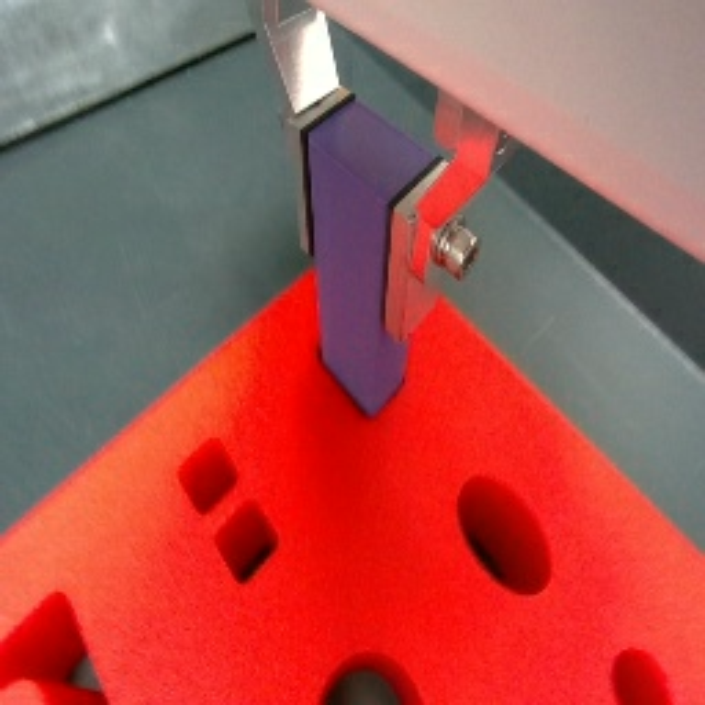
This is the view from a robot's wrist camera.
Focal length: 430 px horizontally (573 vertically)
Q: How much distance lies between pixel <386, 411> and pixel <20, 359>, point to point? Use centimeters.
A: about 21.4 centimeters
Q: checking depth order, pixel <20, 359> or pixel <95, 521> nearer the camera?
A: pixel <95, 521>
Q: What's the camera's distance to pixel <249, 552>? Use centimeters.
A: about 18.5 centimeters
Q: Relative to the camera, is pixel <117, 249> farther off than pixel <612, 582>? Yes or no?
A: yes
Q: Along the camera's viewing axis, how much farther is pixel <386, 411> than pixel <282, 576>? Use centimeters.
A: about 2.9 centimeters
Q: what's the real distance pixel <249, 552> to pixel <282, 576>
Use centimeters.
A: about 4.0 centimeters
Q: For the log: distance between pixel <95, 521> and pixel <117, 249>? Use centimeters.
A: about 16.9 centimeters
